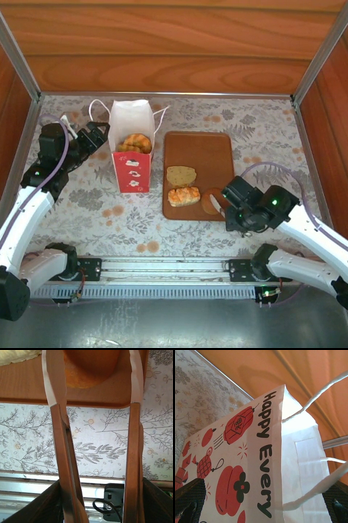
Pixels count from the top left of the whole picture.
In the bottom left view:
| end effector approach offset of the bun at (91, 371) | 13.8cm. |
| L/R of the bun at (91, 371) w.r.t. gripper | Left. |
